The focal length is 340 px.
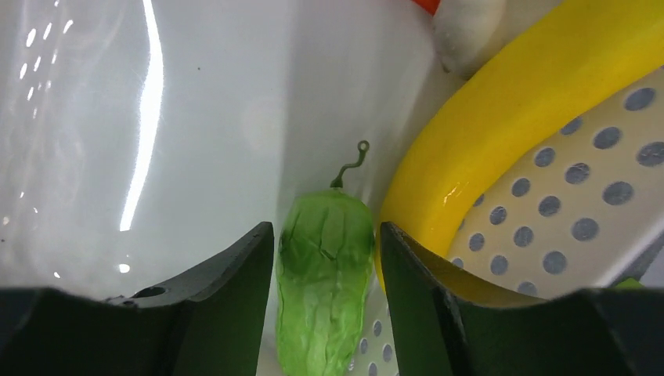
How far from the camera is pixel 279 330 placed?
0.519 ft

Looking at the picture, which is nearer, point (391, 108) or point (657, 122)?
point (657, 122)

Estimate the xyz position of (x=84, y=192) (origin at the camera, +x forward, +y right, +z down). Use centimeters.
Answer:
(14.5, -10.6, 0.1)

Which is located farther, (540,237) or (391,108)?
(391,108)

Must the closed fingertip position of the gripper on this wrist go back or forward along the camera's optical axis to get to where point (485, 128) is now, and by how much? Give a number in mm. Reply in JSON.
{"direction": "back", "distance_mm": 23}

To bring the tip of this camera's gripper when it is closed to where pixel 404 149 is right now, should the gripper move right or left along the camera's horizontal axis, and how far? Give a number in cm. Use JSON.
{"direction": "right", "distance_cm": 3.7}

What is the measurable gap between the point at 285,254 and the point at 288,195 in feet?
0.103

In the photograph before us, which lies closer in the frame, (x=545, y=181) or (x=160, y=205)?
(x=545, y=181)

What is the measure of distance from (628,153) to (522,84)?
0.132 feet

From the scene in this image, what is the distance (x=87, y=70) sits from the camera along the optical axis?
0.125 m

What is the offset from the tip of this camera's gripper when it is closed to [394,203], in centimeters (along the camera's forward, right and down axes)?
(0.2, 3.0, -1.0)

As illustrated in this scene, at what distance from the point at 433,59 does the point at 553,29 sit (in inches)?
1.75

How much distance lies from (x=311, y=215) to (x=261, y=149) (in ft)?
0.126

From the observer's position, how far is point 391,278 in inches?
4.68

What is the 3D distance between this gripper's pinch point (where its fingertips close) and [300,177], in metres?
0.028

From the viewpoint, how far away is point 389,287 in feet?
0.405

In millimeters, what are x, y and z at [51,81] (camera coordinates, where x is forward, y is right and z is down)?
(123, -102, -39)

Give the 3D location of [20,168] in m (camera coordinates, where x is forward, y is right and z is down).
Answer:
(0.133, -0.123, -0.008)

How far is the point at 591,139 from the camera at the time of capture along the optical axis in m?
0.121

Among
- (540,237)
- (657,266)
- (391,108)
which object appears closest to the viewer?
(540,237)

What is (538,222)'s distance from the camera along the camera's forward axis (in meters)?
0.130

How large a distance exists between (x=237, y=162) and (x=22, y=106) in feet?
0.260

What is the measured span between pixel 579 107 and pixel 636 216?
0.041 m

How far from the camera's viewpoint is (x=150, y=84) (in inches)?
5.15

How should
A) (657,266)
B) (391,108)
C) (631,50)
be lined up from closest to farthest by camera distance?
(631,50) < (391,108) < (657,266)

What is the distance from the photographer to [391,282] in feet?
0.390

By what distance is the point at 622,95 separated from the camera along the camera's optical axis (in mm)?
116
